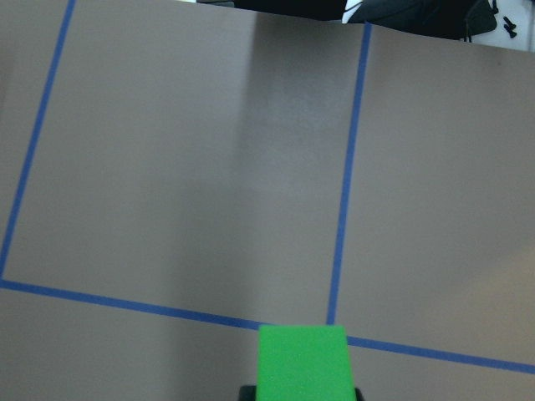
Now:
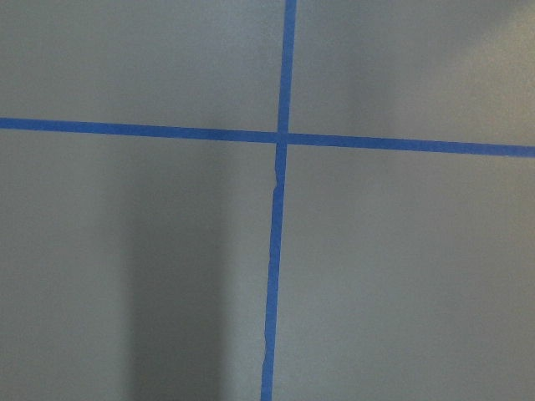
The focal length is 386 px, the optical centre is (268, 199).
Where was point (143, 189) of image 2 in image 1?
[222, 368]
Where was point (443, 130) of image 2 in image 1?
[457, 343]
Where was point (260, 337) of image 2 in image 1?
out of view
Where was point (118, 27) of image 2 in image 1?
[217, 239]
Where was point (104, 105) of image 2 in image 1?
[200, 298]
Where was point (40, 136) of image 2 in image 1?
[147, 317]
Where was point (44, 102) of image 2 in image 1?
[154, 290]
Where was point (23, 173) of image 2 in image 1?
[130, 345]
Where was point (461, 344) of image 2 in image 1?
out of view
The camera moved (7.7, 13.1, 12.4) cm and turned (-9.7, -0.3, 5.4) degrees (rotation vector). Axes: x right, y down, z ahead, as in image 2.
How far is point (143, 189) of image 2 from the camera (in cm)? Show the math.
In image 1: (222, 368)
Lens distortion: small
With the camera's turn undone = (222, 368) rotated by (9.7, 0.3, -5.4) degrees = (239, 298)
Shift in y = 298 - 189 = 109 px
Pixels from centre = 298 - 199 = 99 px
Depth = (focal length * move down - pixels from centre * move ahead) / shift = (386 * 13.1 - 99 * 12.4) / 109 = (5056.6 - 1227.6) / 109 = 3829 / 109 = 35.1 cm
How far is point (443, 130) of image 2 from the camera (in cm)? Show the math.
In image 1: (457, 343)
Lens distortion: small
With the camera's turn undone = (457, 343) rotated by (9.7, 0.3, -5.4) degrees = (461, 255)
Shift in y = 255 - 130 = 125 px
Pixels from centre = 255 - 199 = 56 px
Depth = (focal length * move down - pixels from centre * move ahead) / shift = (386 * 13.1 - 56 * 12.4) / 125 = (5056.6 - 694.4) / 125 = 4362.2 / 125 = 34.9 cm
